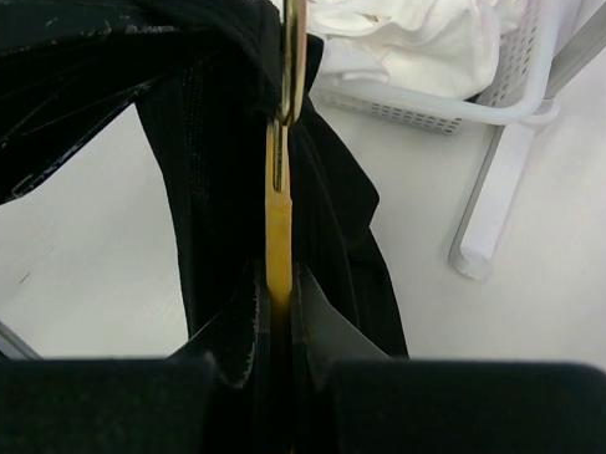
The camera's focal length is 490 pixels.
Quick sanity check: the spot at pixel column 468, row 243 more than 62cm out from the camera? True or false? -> False.
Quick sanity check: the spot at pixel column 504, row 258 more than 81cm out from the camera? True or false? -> False.
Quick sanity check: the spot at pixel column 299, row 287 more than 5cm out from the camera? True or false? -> True.
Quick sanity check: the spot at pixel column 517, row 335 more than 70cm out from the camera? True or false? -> False.
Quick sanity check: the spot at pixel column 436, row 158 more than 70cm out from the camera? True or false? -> False.
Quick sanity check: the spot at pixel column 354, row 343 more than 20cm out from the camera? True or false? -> False.
